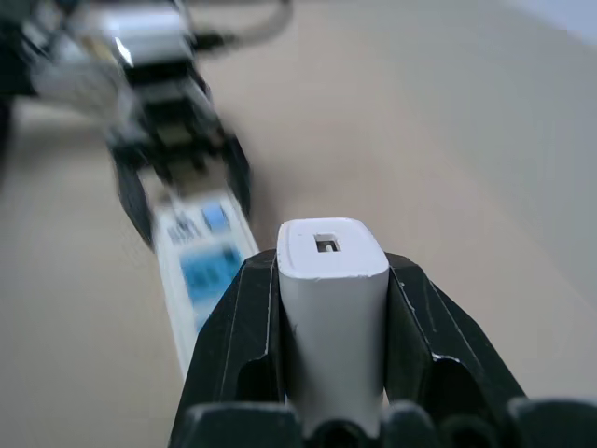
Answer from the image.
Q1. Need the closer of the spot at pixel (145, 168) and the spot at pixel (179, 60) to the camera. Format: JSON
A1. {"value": "spot at pixel (179, 60)"}

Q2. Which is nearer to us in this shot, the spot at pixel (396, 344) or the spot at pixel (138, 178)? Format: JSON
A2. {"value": "spot at pixel (396, 344)"}

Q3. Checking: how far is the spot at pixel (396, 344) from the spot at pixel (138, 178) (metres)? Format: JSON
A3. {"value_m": 0.216}

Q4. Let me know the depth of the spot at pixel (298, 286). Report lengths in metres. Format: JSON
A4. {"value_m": 0.068}

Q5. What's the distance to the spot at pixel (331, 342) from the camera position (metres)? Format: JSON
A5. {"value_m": 0.071}

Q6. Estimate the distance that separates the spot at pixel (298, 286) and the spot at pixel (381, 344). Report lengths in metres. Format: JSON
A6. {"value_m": 0.022}

